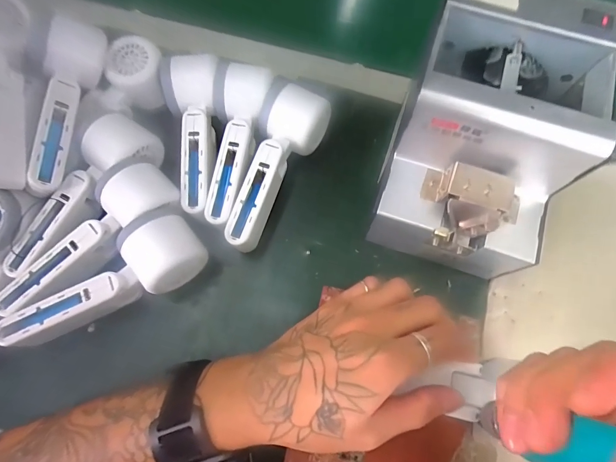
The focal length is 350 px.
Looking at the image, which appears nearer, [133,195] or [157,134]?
[133,195]

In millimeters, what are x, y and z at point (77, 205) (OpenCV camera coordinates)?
(-200, -22, 311)

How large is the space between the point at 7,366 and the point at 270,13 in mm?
536

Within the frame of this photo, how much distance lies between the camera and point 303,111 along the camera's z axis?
32.1 centimetres

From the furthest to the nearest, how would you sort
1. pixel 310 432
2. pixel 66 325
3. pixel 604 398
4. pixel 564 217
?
pixel 564 217 → pixel 66 325 → pixel 310 432 → pixel 604 398

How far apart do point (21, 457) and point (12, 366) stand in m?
0.147

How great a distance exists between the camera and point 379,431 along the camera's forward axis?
0.213 meters

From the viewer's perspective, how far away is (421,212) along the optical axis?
0.875 feet

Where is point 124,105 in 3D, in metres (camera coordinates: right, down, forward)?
(-0.181, -0.125, 0.352)

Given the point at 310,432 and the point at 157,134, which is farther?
the point at 157,134

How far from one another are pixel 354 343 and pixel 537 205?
0.583 ft

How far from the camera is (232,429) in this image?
0.213 m

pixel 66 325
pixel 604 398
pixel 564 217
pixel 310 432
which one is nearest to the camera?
pixel 604 398

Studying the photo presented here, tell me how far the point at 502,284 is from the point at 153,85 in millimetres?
382

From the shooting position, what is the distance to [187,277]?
1.044ft

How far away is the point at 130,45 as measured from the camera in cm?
34.3

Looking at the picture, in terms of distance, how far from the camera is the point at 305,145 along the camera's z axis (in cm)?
33.6

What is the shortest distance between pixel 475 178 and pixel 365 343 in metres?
0.138

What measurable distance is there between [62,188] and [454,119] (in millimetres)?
319

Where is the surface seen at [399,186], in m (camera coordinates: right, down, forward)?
(0.072, -0.035, 0.273)

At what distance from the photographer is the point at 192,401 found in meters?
0.220

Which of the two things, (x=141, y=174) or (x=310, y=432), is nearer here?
(x=310, y=432)

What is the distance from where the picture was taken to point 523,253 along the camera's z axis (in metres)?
0.253
